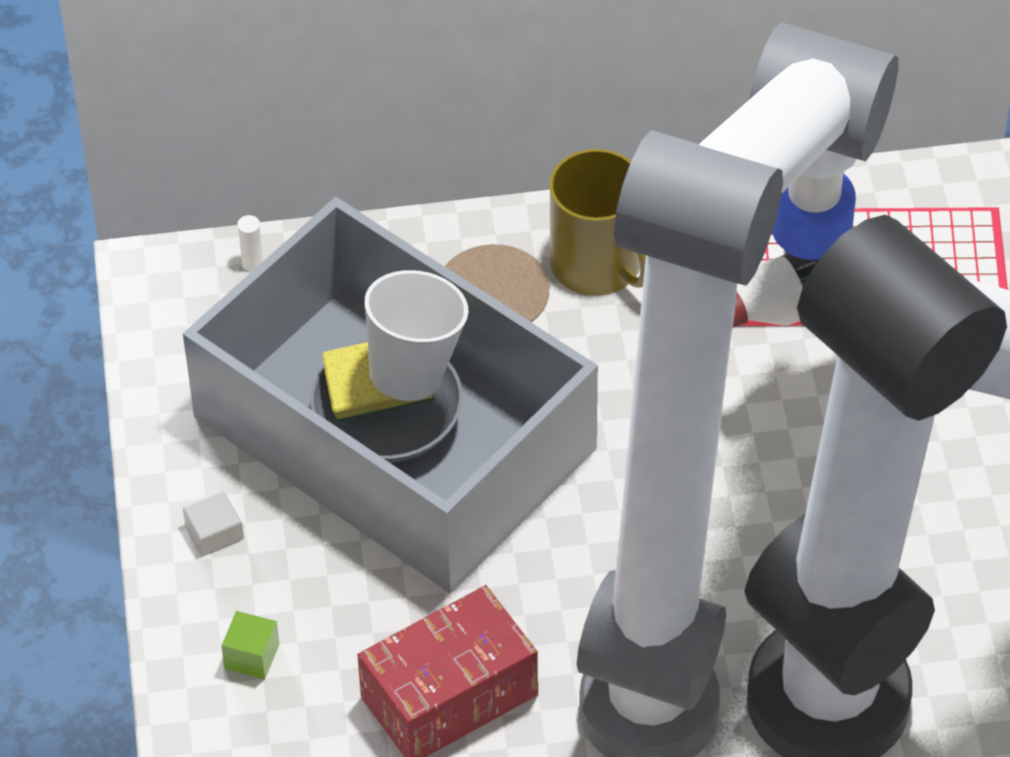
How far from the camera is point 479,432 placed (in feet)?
10.30

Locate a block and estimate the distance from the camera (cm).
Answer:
(250,644), 296.6 cm

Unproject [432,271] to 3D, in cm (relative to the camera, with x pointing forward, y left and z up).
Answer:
(310.6, 6.4, 9.4)

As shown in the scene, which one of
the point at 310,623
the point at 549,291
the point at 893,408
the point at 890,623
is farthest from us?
the point at 549,291

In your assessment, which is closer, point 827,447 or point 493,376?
point 827,447

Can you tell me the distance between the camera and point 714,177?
250.3cm

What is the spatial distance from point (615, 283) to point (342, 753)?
0.54 m

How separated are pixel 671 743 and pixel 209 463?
0.51m

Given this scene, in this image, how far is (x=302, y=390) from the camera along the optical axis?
3170 millimetres

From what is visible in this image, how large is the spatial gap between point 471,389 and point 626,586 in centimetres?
42.0

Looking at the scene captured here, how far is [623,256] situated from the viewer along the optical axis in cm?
320.2

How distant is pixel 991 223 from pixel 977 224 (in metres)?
0.01

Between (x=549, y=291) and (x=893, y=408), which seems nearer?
(x=893, y=408)

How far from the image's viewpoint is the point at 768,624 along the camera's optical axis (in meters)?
3.02

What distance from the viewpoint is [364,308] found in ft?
10.59

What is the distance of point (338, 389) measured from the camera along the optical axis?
3103 millimetres

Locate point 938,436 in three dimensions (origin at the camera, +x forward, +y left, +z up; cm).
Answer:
(313.4, -38.3, -5.1)

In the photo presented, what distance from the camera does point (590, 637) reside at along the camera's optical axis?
2.85m
